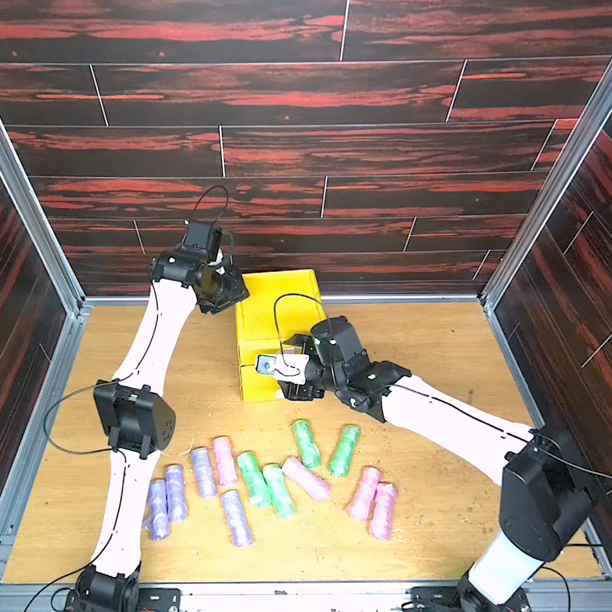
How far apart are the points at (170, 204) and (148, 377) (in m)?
0.55
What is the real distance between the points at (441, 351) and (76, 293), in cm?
101.1
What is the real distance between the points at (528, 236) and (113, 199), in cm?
100.4
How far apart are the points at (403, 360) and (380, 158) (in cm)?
48.7
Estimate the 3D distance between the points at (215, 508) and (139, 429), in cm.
32.0
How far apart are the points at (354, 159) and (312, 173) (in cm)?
9.3
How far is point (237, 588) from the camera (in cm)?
78.5
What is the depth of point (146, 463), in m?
0.65
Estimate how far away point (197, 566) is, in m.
0.81
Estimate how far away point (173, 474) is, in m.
0.89
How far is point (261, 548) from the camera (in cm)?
82.5
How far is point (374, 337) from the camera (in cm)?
115.5
